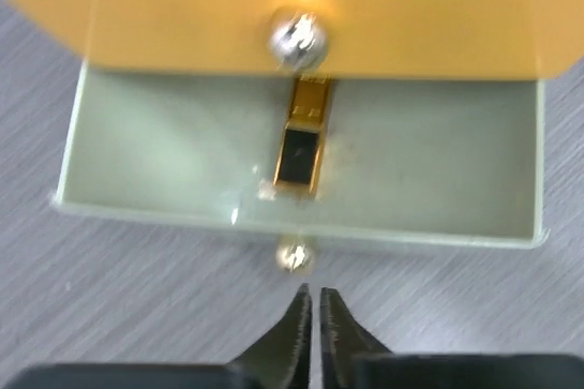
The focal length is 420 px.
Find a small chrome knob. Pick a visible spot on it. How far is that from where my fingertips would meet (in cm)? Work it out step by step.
Where the fingertips would meet: pixel (319, 296), depth ≈ 14.9 cm
Small chrome knob: pixel (298, 43), depth ≈ 14.2 cm
Ahead = object depth - fingertip depth = 14.2 - 14.9 = -0.7 cm
Right of the fingertips ≈ -0.7 cm
Down from the fingertips ≈ -8.7 cm
Straight-line distance = √(ahead² + right² + down²) = √((-0.7)² + (-0.7)² + (-8.7)²) = 8.8 cm
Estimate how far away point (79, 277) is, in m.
0.284
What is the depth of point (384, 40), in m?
0.157
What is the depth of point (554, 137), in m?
0.272
